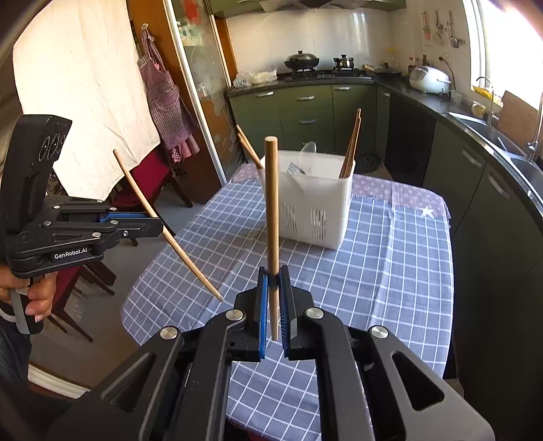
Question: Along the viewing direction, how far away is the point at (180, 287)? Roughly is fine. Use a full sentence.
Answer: In this image, the depth of the point at (180, 287) is roughly 14 inches.

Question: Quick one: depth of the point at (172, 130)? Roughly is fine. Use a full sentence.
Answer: The scene depth at the point at (172, 130) is 45 inches.

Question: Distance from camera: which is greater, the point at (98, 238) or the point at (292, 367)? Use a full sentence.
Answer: As for the point at (98, 238) and the point at (292, 367), the farther away is the point at (292, 367).

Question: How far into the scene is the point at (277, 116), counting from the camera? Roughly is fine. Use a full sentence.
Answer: The range from the camera to the point at (277, 116) is 65 inches.

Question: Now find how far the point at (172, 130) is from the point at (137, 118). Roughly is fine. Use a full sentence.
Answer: The actual distance between the point at (137, 118) and the point at (172, 130) is close to 10 inches.

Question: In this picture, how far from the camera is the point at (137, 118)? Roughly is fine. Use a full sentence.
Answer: The camera is separated from the point at (137, 118) by 37 inches.

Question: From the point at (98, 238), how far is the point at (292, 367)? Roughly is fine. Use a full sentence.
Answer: The distance separating the point at (98, 238) and the point at (292, 367) is roughly 11 inches.

